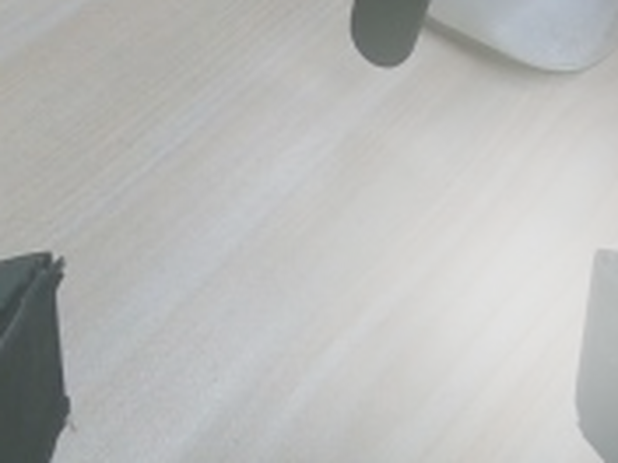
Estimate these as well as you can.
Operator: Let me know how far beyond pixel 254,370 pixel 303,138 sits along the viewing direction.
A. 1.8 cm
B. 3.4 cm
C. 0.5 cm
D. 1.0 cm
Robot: B.
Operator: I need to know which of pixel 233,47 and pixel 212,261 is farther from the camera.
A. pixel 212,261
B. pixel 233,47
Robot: B.
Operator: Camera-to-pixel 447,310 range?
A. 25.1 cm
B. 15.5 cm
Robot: B.
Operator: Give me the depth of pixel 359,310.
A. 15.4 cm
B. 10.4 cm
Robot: A.
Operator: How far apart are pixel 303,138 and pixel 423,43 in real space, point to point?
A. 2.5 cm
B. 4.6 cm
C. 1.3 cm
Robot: B.
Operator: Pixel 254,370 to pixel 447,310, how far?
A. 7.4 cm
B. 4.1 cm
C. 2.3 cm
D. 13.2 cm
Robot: B.
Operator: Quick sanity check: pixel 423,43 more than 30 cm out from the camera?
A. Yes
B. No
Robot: B.
